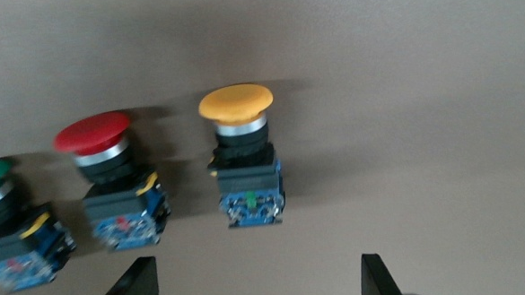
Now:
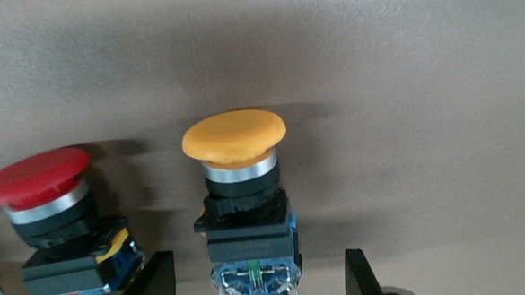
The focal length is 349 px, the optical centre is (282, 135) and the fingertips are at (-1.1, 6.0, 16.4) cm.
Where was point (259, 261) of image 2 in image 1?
[254, 192]
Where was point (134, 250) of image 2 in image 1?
[159, 191]
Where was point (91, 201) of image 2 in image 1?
[130, 152]
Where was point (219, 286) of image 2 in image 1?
[225, 211]
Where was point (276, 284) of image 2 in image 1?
[266, 210]
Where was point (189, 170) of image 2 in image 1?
[201, 129]
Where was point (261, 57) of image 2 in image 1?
[257, 38]
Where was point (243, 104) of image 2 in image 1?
[242, 79]
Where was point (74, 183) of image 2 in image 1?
[119, 138]
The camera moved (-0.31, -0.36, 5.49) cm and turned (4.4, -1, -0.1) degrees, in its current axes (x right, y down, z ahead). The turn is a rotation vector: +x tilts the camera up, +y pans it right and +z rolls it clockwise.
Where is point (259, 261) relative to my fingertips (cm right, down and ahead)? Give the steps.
In image 1: (254, 192)
Lens distortion: small
With the camera's turn undone = (254, 192) rotated by (-4.4, 1, 0.1) degrees = (260, 220)
Shift in y = 220 − 261 = -41 px
Pixels from centre = 220 − 135 = 85 px
Depth = (focal length × move down − pixels from centre × move ahead) / shift = (349 × (-0.36) − 85 × 5.49) / (-41) = (-125.64 − 466.65) / (-41) = -592.29 / (-41) = 14.4 cm
Right of the camera = (x − centre x) × depth / focal length = (259 − 282) × 14.4 / 349 = -0.9 cm
Down from the camera = (y − centre y) × depth / focal length = (261 − 135) × 14.4 / 349 = 5.2 cm
From the fingertips = (right, down, depth) − fingertips = (-0.9, 5.2, 14.4) − (-1.1, 6.0, 16.4) = (0.2, -0.8, -2.0) cm
Is that point where the fingertips would close? yes
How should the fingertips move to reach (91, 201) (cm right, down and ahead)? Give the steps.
In image 1: (130, 152)
Lens distortion: small
With the camera's turn undone = (130, 152) rotated by (-4.4, 1, 0.1) degrees = (136, 179)
Shift in x = 136 − 91 = 45 px
Pixels from centre = 136 − 282 = -146 px
Depth = (focal length × move right − pixels from centre × move ahead) / shift = (349 × (-0.31) − (-146) × 5.49) / 45 = (-108.19 − (-801.54)) / 45 = 693.35 / 45 = 15.4 cm
Right of the camera = (x − centre x) × depth / focal length = (91 − 282) × 15.4 / 349 = -8.4 cm
Down from the camera = (y − centre y) × depth / focal length = (201 − 135) × 15.4 / 349 = 2.9 cm
From the fingertips = (right, down, depth) − fingertips = (-8.4, 2.9, 15.4) − (-1.1, 6.0, 16.4) = (-7.3, -3.1, -1.0) cm
Is that point where the fingertips would close? no
